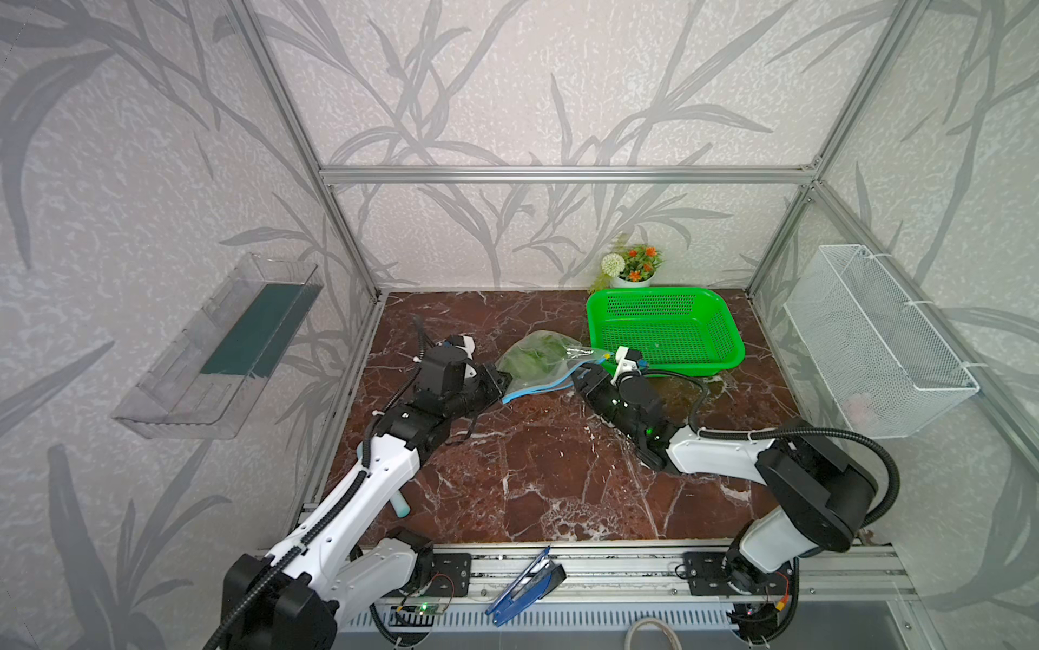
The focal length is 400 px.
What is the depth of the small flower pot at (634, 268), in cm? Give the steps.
True size ≈ 11.8 cm
Edges: (627, 247), (640, 288)
Size in the image = √((640 - 627)² + (288 - 247)²) = 43 px
Distance from the camera = focal length × true size / size in the image = 400 × 11.8 / 43 = 109.8 cm
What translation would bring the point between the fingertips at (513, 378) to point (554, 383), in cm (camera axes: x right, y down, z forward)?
8.1, 1.1, 1.0
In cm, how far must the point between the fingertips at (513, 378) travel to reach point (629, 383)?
23.2
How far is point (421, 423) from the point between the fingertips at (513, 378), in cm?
25.9
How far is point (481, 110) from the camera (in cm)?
86.7
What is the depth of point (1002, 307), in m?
0.596
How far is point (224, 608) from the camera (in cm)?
39.5
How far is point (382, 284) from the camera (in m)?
1.251
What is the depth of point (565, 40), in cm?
77.5
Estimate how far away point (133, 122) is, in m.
0.552
